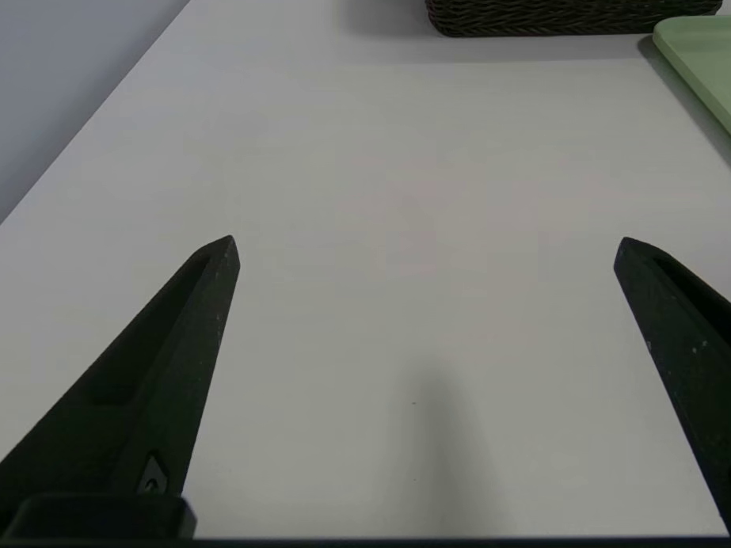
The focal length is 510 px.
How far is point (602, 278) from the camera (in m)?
0.234
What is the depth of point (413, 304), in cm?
22.7
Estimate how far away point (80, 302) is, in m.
0.236
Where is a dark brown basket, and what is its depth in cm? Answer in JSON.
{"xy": [478, 6], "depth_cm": 41.2}
